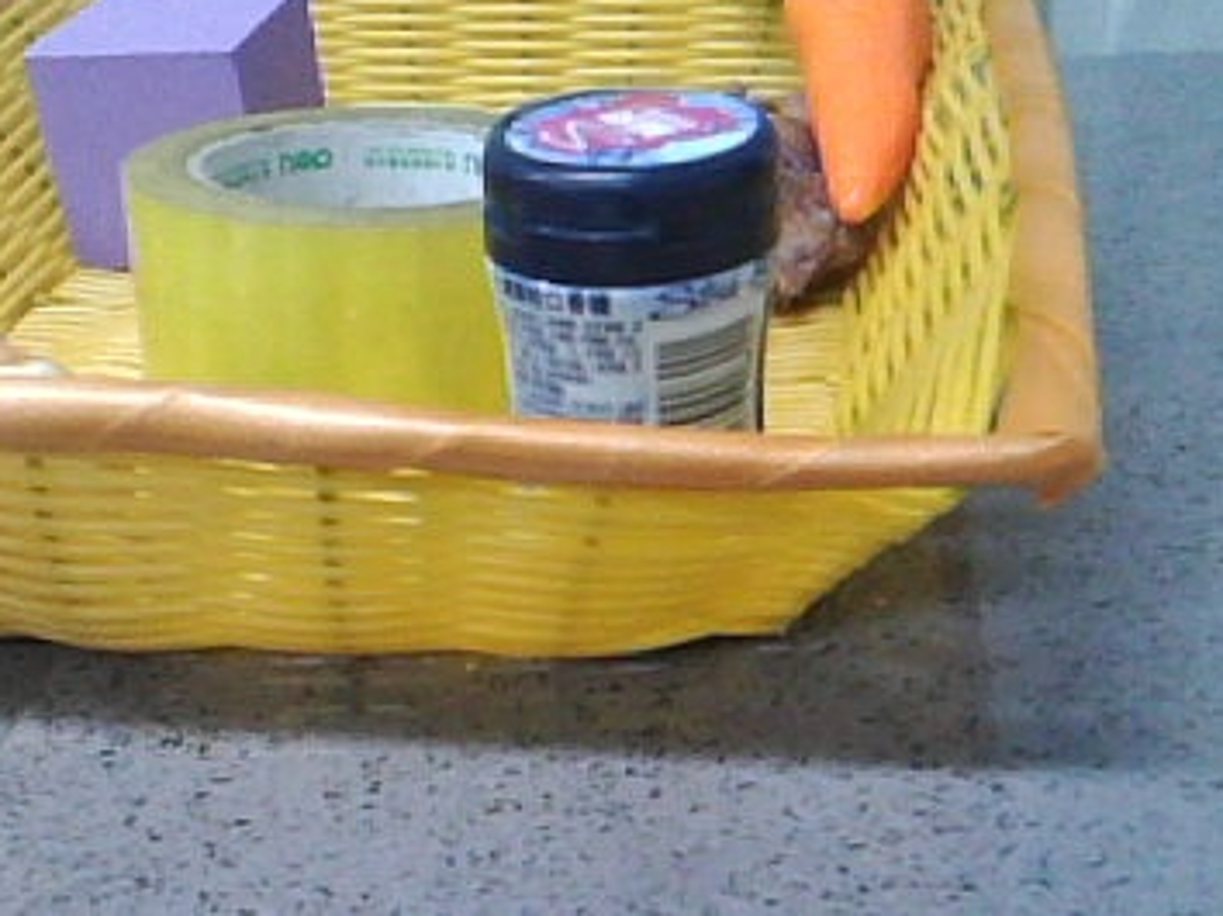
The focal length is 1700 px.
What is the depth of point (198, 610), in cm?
28.5
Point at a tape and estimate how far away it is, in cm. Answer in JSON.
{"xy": [312, 260], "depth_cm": 32.9}
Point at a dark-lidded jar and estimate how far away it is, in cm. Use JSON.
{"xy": [630, 257], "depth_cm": 26.2}
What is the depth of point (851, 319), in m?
0.407
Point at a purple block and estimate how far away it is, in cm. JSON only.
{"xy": [174, 98], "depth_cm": 44.3}
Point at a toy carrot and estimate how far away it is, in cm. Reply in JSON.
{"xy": [865, 50], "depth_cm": 42.8}
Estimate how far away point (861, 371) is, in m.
0.370
